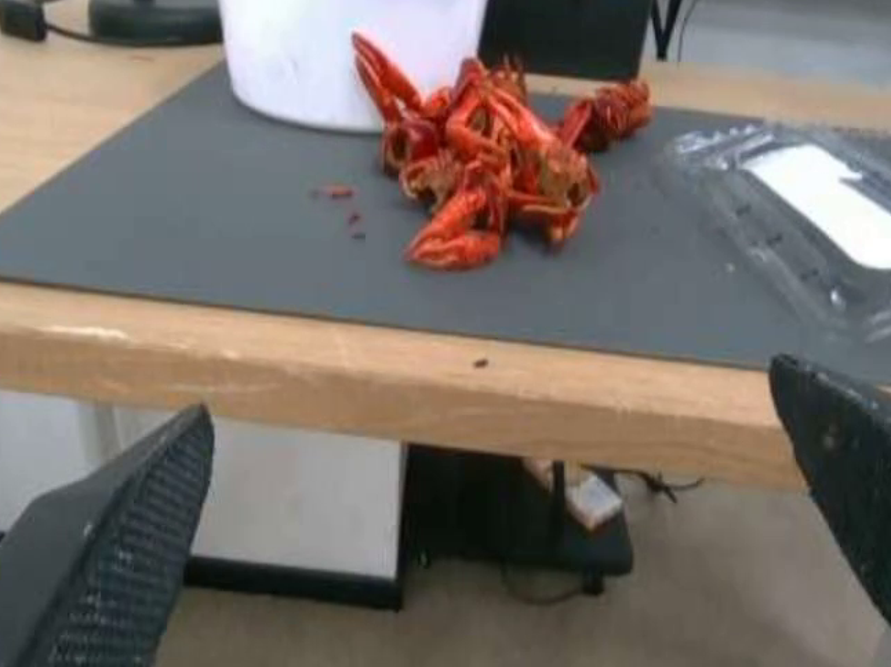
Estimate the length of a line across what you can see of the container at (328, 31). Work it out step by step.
Actual size ~ 17.9 cm
Opposite edges: (224, 31), (479, 33)
Apparent size = sqrt((479 - 224)**2 + (33 - 31)**2) = 255 px
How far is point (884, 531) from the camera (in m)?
0.091
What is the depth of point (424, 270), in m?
0.314
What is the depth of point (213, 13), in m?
0.676
